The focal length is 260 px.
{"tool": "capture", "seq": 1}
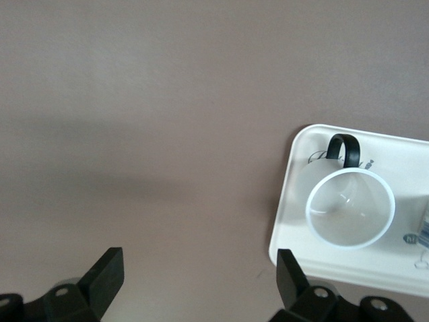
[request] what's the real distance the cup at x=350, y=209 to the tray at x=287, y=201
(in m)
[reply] 0.086 m
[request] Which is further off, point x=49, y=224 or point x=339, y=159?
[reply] point x=49, y=224
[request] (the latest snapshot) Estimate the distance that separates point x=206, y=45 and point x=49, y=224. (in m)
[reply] 0.366 m
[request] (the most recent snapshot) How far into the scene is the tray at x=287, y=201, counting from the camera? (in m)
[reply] 0.368 m
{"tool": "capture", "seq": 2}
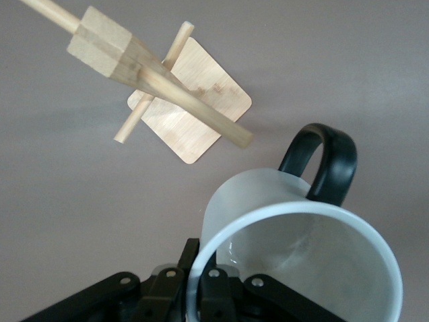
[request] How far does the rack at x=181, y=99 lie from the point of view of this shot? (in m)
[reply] 0.147 m
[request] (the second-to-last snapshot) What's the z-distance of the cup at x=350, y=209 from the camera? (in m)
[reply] 0.355 m
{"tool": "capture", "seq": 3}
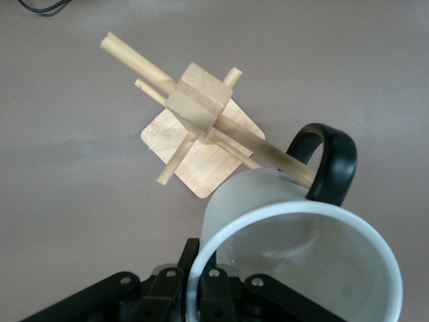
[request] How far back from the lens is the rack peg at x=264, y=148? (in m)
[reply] 0.144 m
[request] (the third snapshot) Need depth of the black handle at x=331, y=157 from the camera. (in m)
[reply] 0.110 m
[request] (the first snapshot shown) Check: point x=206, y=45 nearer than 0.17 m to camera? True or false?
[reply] false
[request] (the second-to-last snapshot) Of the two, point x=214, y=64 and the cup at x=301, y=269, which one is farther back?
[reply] point x=214, y=64
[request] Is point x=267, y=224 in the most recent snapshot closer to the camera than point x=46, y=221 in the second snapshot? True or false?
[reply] true
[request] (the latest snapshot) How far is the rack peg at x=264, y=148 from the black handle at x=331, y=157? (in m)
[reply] 0.041 m
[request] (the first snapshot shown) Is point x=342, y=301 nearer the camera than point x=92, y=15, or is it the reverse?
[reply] point x=342, y=301
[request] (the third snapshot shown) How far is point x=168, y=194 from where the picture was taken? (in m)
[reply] 0.467 m
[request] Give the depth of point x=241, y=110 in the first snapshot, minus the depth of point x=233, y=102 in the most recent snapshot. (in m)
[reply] -0.096 m
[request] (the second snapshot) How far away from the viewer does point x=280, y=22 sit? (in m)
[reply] 0.439 m
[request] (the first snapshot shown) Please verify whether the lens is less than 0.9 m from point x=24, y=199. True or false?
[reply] true
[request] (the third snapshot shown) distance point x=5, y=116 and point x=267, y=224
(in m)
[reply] 0.494 m
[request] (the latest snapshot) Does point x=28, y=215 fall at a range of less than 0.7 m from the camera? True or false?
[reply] true
